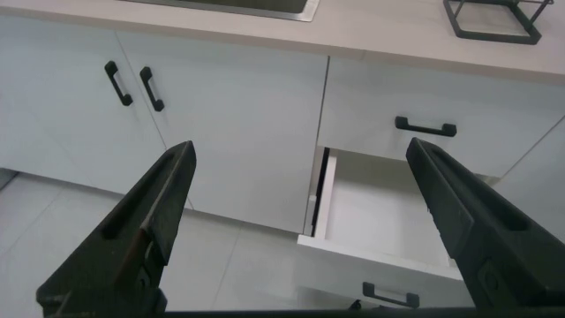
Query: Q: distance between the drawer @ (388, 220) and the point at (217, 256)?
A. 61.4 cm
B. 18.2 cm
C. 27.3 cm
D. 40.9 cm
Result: A.
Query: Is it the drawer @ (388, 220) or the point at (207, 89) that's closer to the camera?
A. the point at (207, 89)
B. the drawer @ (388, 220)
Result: A.
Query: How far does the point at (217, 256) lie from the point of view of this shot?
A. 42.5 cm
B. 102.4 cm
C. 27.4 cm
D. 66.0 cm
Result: B.
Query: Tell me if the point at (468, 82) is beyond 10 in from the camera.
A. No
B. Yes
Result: B.
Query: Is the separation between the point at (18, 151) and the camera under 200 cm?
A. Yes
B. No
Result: A.
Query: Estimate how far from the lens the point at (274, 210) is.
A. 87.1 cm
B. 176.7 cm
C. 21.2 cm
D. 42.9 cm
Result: A.
